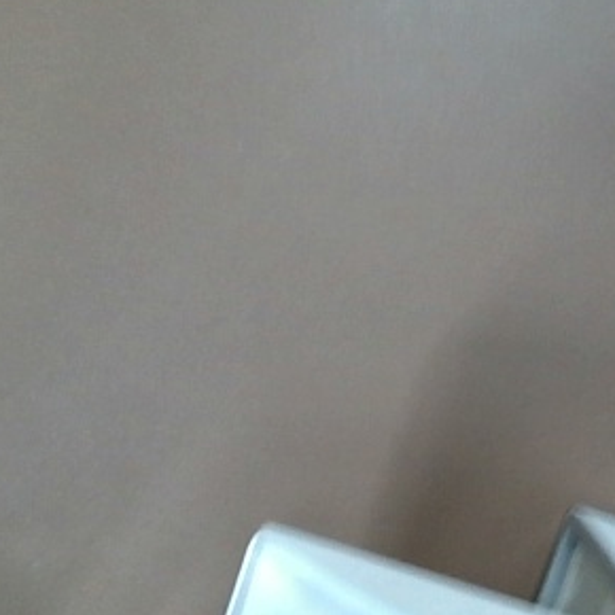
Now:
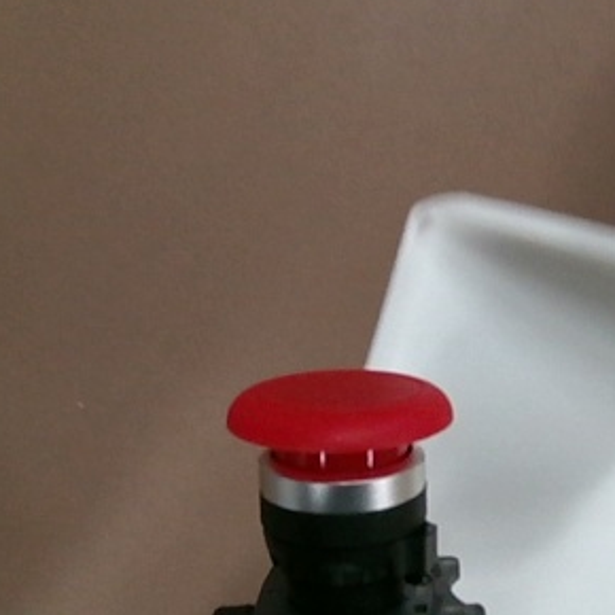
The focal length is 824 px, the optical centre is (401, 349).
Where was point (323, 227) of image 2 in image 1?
[232, 435]
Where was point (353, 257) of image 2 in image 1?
[255, 459]
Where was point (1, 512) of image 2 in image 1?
out of view
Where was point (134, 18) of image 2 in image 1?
[89, 269]
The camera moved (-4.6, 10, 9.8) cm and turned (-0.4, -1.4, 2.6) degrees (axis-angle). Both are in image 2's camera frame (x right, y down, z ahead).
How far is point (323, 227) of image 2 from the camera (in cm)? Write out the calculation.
In image 1: (232, 435)
Lens distortion: small
Without the rotation = (232, 435) rotated by (0.4, 1.4, -2.6) degrees = (257, 436)
Parallax in y = 436 - 227 = 209 px
Pixels from centre = 436 - 349 = 87 px
Depth = (focal length * move down - pixels from centre * move ahead) / parallax = (824 * 10 - 87 * 9.8) / 209 = (8240 - 852.6) / 209 = 7387.4 / 209 = 35.3 cm
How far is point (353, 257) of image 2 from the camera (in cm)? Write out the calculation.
In image 1: (255, 459)
Lens distortion: small
Without the rotation = (255, 459) rotated by (0.4, 1.4, -2.6) degrees = (281, 459)
Parallax in y = 459 - 257 = 202 px
Pixels from centre = 459 - 349 = 110 px
Depth = (focal length * move down - pixels from centre * move ahead) / parallax = (824 * 10 - 110 * 9.8) / 202 = (8240 - 1078) / 202 = 7162 / 202 = 35.5 cm
